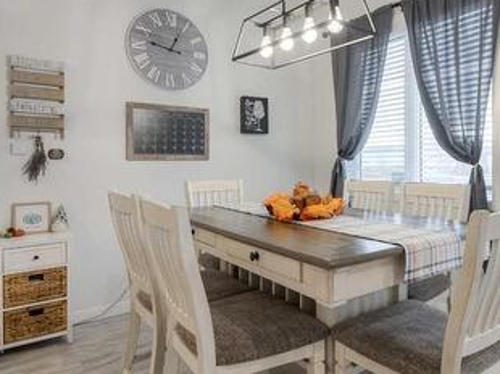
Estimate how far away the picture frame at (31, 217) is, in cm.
261.5
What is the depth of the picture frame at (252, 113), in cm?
359.2
